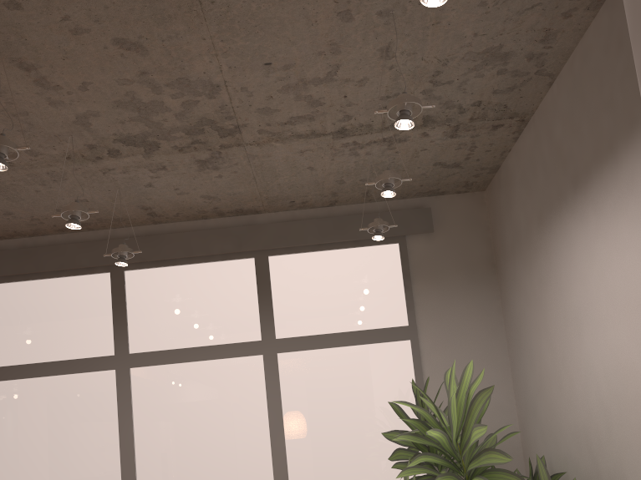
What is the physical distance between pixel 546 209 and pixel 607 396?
110 centimetres

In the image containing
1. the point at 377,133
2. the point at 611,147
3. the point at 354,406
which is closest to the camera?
the point at 611,147

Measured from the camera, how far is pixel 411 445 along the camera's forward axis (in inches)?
173

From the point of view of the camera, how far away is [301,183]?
15.6ft

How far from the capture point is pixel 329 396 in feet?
16.2

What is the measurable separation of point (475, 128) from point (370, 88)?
88cm

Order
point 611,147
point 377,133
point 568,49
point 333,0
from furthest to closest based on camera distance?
point 377,133, point 568,49, point 611,147, point 333,0

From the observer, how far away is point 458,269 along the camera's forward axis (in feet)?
16.9

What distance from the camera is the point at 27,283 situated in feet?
17.0

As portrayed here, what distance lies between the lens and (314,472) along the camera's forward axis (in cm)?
481

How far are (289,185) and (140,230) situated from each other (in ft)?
4.02

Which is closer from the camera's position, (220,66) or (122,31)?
(122,31)

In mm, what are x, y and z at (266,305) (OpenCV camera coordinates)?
(-378, 454, 5103)

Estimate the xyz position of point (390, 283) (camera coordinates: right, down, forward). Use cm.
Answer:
(49, 30, 513)

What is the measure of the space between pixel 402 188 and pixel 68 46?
8.66 feet

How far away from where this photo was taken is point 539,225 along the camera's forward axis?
410cm

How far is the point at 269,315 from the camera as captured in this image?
508 centimetres

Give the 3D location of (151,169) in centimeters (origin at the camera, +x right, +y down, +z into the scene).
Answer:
(-96, -40, 427)

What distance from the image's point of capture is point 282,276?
5.16 m

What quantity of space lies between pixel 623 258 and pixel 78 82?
2389mm

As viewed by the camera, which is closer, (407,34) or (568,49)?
(407,34)

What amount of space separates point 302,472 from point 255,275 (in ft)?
4.55

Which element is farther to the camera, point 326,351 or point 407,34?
point 326,351
